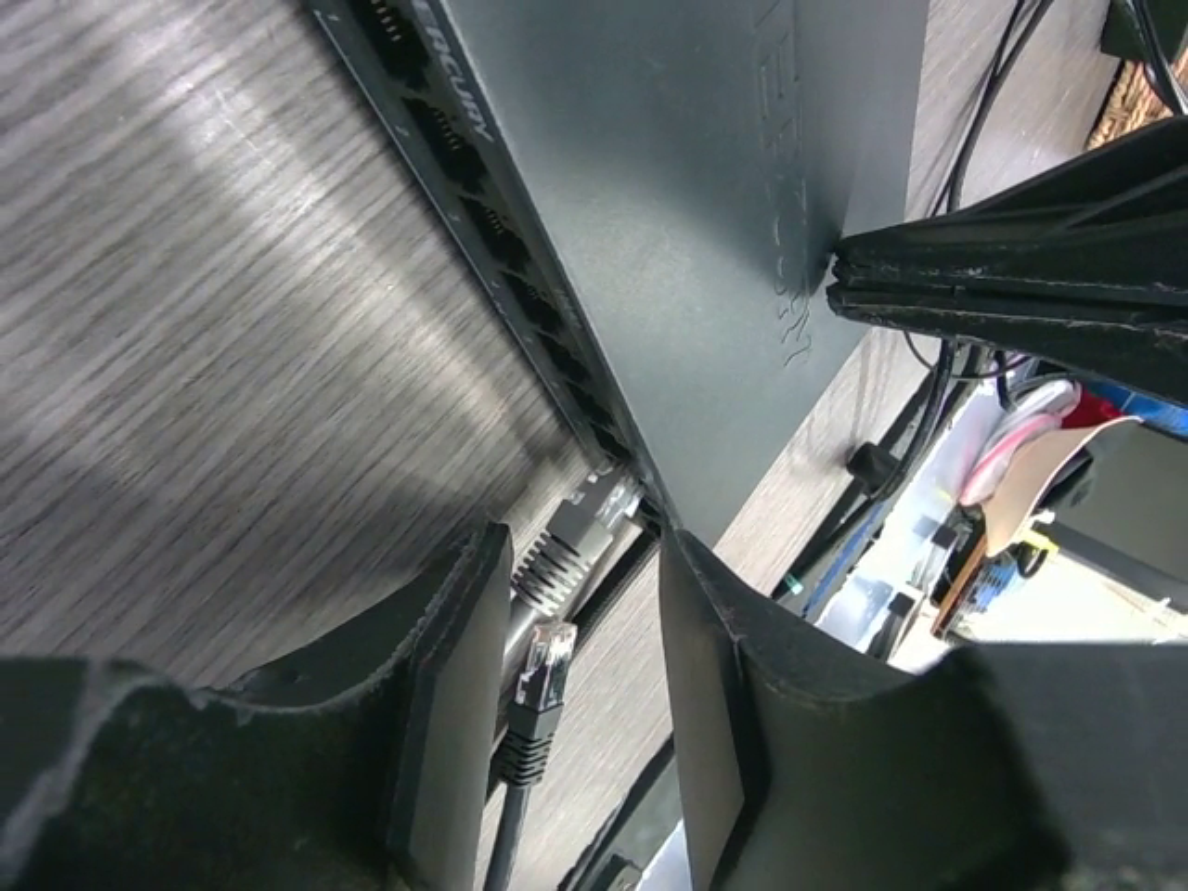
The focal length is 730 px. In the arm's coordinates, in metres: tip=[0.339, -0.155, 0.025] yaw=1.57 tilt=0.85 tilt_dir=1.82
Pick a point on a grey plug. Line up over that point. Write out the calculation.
Grey plug: at (572, 533)
Spot straight below the gripper: (579, 538)
Gap right in the image ≈ -0.003 m
Gap up in the image ≈ 0.006 m
Image right, in the arm's axes = (cos(yaw), sin(yaw)) = (cos(1.57), sin(1.57)) = (0.001, 1.000)
Image up, in the arm's axes = (-sin(yaw), cos(yaw)) = (-1.000, 0.001)
Move = gap right × image right + gap up × image up = -0.003 × (0.001, 1.000) + 0.006 × (-1.000, 0.001) = (-0.006, -0.003) m
Target = tip + move = (0.339, -0.155) + (-0.006, -0.003) = (0.333, -0.158) m
Distance to move = √((-0.006)² + (-0.003)²) = 0.007 m
Already lined up (within 0.02 m)? 0.007 < 0.02, so yes
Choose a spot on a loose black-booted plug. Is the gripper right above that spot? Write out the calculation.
Loose black-booted plug: at (537, 684)
Spot straight below the gripper: (579, 538)
Gap right in the image ≈ -0.006 m
Gap up in the image ≈ -0.055 m
Image right, in the arm's axes = (cos(yaw), sin(yaw)) = (cos(1.57), sin(1.57)) = (0.001, 1.000)
Image up, in the arm's axes = (-sin(yaw), cos(yaw)) = (-1.000, 0.001)
Move = gap right × image right + gap up × image up = -0.006 × (0.001, 1.000) + (-0.055) × (-1.000, 0.001) = (0.055, -0.006) m
Target = tip + move = (0.339, -0.155) + (0.055, -0.006) = (0.394, -0.161) m
Distance to move = √(0.055² + (-0.006)²) = 0.055 m
Lined up (within 0.02 m)? 0.055 ≥ 0.02, so no
